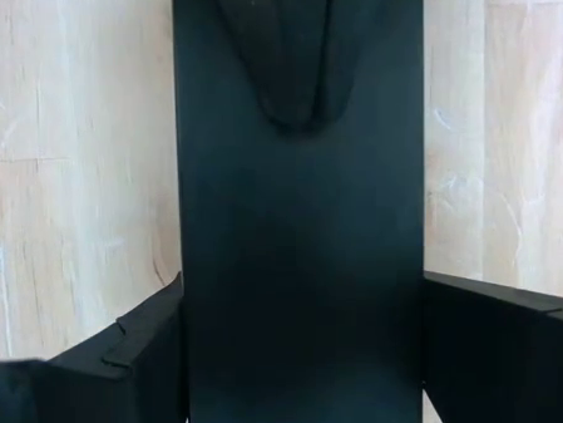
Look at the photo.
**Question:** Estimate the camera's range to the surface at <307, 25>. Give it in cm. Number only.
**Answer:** 7.7

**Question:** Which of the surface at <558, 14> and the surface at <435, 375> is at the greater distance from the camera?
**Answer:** surface at <558, 14>

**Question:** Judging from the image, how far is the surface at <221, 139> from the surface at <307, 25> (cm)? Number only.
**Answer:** 2.7

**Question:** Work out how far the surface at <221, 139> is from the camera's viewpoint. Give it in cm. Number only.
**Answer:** 8.0

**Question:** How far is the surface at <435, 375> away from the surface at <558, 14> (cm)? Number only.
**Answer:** 12.3

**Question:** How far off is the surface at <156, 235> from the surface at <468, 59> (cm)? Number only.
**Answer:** 11.6

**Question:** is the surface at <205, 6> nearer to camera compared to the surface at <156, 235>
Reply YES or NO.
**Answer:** YES

